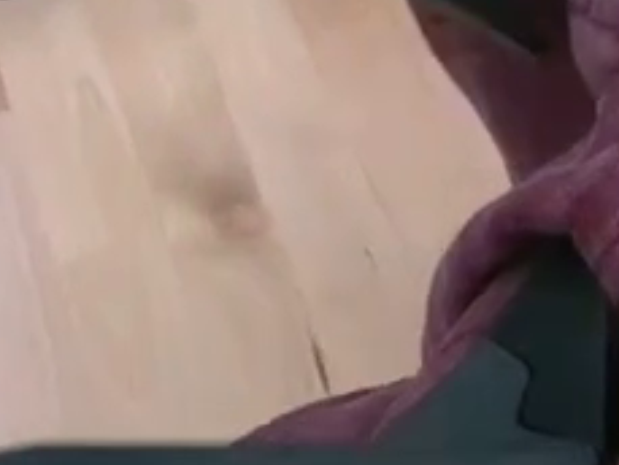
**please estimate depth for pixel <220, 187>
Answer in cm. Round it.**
About 43 centimetres

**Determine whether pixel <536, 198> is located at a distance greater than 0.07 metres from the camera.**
Yes

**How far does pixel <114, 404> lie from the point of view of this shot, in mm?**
About 403 millimetres

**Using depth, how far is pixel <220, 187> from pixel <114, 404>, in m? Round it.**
About 0.10 metres

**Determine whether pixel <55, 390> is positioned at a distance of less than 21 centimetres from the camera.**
No

